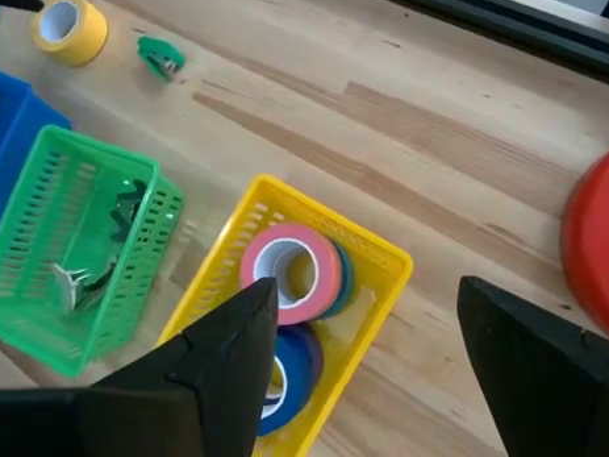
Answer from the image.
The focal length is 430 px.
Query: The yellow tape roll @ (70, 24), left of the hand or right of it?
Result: left
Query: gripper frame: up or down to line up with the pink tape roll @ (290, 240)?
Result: down
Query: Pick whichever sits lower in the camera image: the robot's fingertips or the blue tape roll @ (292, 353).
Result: the blue tape roll @ (292, 353)
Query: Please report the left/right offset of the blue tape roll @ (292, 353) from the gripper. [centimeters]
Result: 3.5 cm left
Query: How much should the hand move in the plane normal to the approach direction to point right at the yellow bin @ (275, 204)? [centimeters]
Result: 5.1 cm left, then 3.6 cm down
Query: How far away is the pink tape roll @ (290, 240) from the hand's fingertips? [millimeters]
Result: ~155 mm
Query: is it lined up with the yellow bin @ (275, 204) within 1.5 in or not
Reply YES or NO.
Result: NO
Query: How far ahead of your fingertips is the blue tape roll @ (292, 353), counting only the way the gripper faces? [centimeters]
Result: ~11.0 cm
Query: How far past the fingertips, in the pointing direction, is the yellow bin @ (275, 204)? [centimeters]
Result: ~18.1 cm
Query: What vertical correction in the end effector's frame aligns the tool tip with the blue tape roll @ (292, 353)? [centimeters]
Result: 10.4 cm down
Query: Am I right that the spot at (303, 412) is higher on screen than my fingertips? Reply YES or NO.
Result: NO
